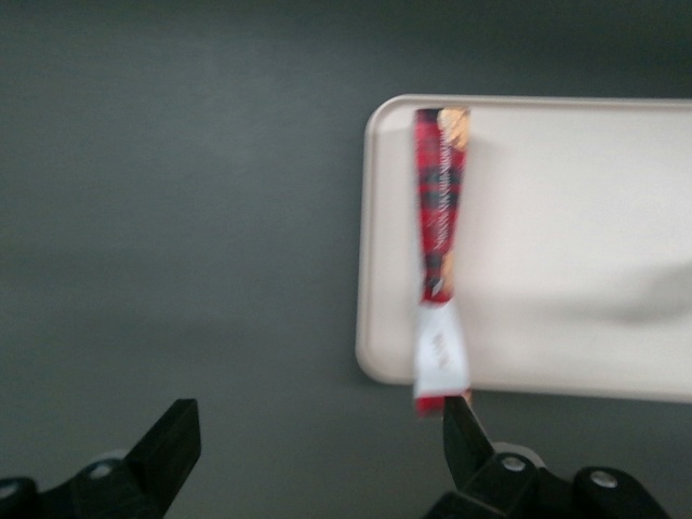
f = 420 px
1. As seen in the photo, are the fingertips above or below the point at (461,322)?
below
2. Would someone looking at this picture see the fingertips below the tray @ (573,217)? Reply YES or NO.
YES
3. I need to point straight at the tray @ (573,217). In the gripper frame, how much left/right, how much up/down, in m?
right: 0.220m / up: 0.058m
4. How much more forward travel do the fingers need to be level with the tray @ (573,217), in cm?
23.3cm
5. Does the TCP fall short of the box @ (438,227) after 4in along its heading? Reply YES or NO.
YES
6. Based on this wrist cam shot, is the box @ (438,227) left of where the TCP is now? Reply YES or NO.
NO
